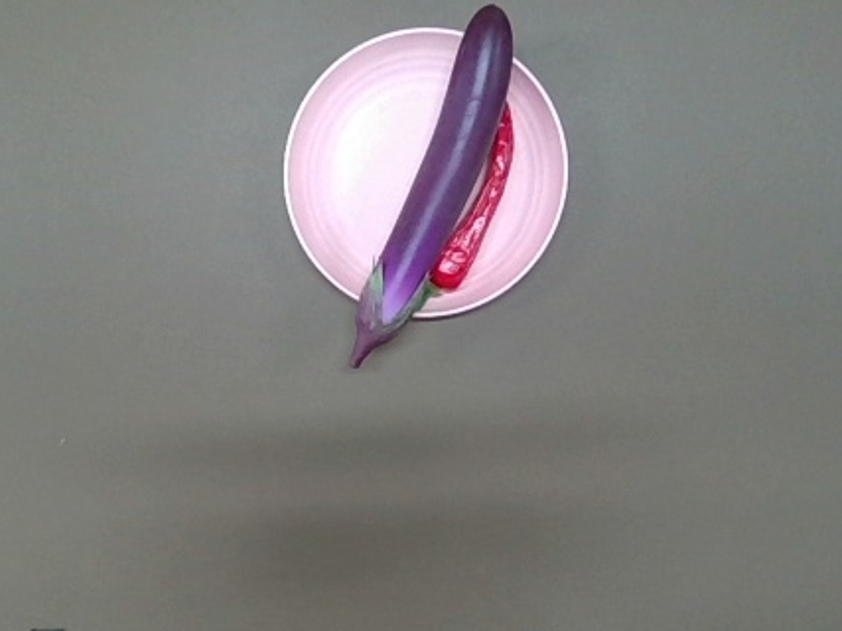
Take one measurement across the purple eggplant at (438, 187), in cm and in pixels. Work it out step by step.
True size ≈ 22.8 cm
Edge pixels: (375, 348), (506, 16)
Apparent size = √((506 - 375)² + (348 - 16)²) = 357 px
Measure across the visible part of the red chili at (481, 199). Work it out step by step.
True size ≈ 11.8 cm
Edge pixels: (442, 289), (512, 130)
Apparent size = √((512 - 442)² + (289 - 130)²) = 174 px
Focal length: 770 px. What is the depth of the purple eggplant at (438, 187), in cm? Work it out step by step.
Distance = focal length × true size / apparent size = 770 × 22.8 / 357 = 49.2 cm
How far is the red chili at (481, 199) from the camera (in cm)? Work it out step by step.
Distance = focal length × true size / apparent size = 770 × 11.8 / 174 = 52.2 cm
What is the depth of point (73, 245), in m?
0.575
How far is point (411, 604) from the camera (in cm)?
59.2
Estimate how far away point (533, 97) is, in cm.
52.0
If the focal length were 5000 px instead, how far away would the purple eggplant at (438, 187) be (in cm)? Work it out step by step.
Distance = focal length × true size / apparent size = 5000 × 22.8 / 357 = 319.3 cm
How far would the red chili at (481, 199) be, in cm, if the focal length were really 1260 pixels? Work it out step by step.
Distance = focal length × true size / apparent size = 1260 × 11.8 / 174 = 85.4 cm
